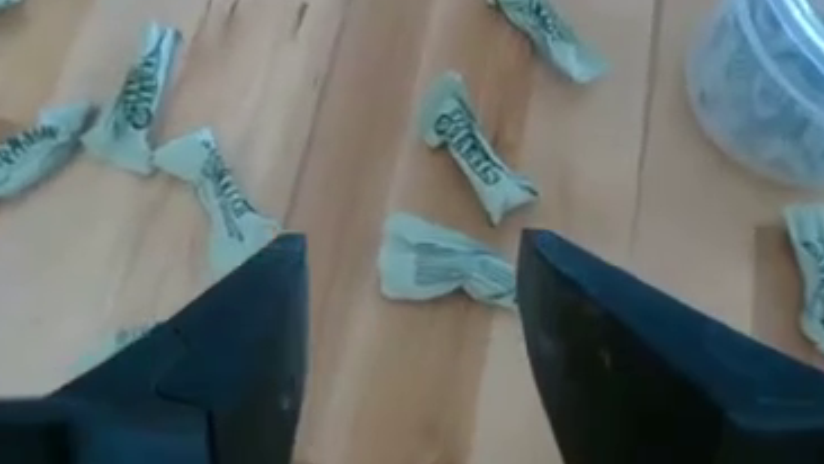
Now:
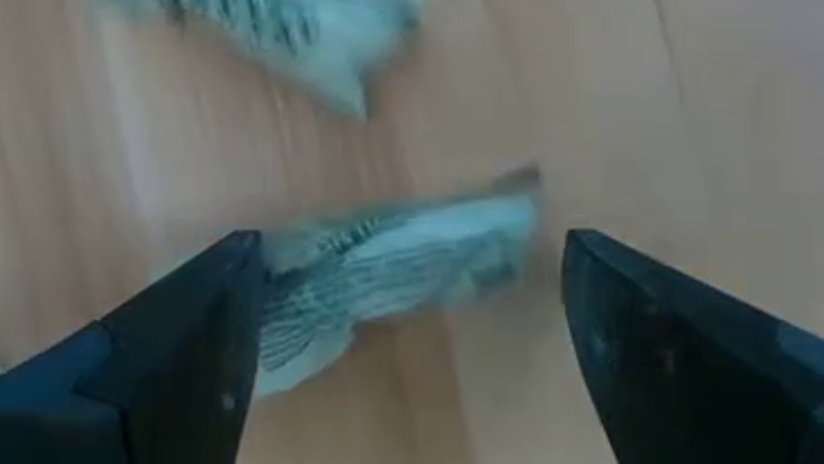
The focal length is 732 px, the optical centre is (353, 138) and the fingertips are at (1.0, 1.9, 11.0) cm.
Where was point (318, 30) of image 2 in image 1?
[497, 181]
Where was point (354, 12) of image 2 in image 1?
[511, 184]
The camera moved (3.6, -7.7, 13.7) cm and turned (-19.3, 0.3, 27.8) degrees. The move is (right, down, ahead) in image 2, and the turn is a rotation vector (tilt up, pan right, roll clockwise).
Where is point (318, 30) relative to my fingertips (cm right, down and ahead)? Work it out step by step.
In image 1: (497, 181)
Lens distortion: small
Corrected for the turn = (497, 181) rotated by (19.3, -0.3, -27.8) degrees = (443, -138)
Parallax in y = -138 - 30 = -168 px
Pixels from centre = -138 - 138 = -276 px
Depth = (focal length × move down - pixels from centre × move ahead) / parallax = (732 × (-7.7) - (-276) × 13.7) / (-168) = (-5636.4 - (-3781.2)) / (-168) = -1855.2 / (-168) = 11.0 cm
Right of the camera = (x - centre x) × depth / focal length = (318 - 353) × 11.0 / 732 = -0.5 cm
Down from the camera = (y - centre y) × depth / focal length = (30 - 138) × 11.0 / 732 = -1.6 cm
Offset = (right, down, depth) - fingertips = (-0.5, -1.6, 11.0) - (1.0, 1.9, 11.0) = (-1.5, -3.5, 0.0) cm
Between the fingers? no
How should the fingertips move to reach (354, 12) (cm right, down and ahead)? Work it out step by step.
In image 1: (511, 184)
Lens distortion: small
Corrected for the turn = (511, 184) rotated by (19.3, -0.3, -27.8) degrees = (458, -142)
Parallax in y = -142 - 12 = -154 px
Pixels from centre = -142 - 138 = -280 px
Depth = (focal length × move down - pixels from centre × move ahead) / parallax = (732 × (-7.7) - (-280) × 13.7) / (-154) = (-5636.4 - (-3836)) / (-154) = -1800.4 / (-154) = 11.7 cm
Right of the camera = (x - centre x) × depth / focal length = (354 - 353) × 11.7 / 732 = 0.0 cm
Down from the camera = (y - centre y) × depth / focal length = (12 - 138) × 11.7 / 732 = -2.0 cm
Offset = (right, down, depth) - fingertips = (0.0, -2.0, 11.7) - (1.0, 1.9, 11.0) = (-1.0, -3.9, 0.7) cm
Between the fingers? no
